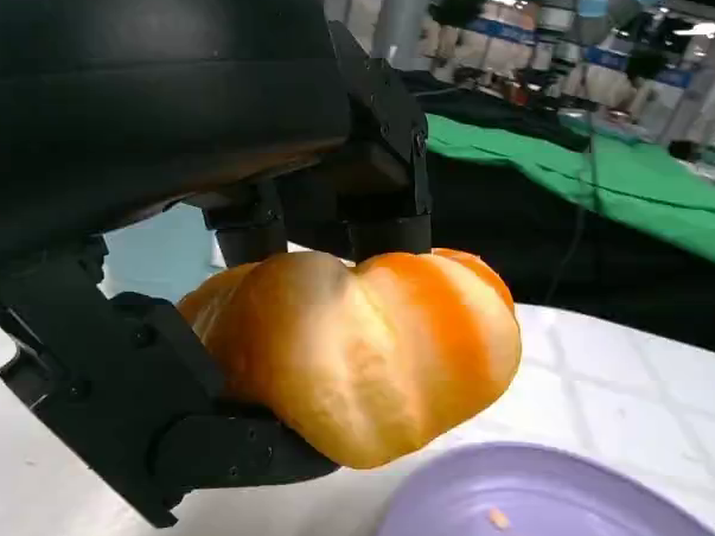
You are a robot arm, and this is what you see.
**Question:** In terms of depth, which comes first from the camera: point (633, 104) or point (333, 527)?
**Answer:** point (333, 527)

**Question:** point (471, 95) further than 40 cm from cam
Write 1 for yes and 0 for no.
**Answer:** 1

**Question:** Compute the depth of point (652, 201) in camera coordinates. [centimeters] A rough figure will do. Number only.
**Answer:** 59

